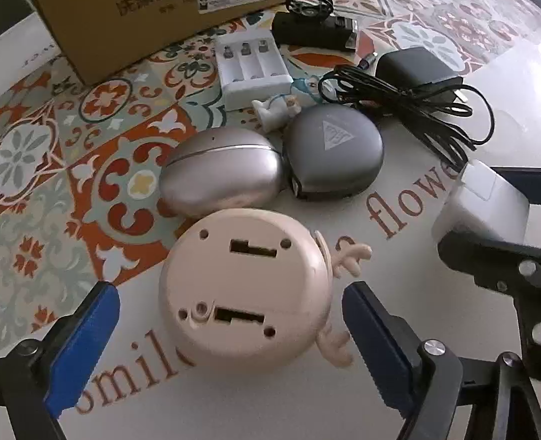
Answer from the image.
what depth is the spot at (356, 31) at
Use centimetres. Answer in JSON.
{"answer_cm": 20.3}
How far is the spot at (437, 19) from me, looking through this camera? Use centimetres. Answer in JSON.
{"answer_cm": 25.3}
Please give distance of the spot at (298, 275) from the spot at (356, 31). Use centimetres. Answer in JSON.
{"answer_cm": 19.9}
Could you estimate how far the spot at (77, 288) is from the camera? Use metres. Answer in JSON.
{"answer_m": 0.145}
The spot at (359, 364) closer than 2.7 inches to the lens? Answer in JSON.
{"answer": false}
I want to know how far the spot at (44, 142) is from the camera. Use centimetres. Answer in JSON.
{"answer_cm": 19.2}
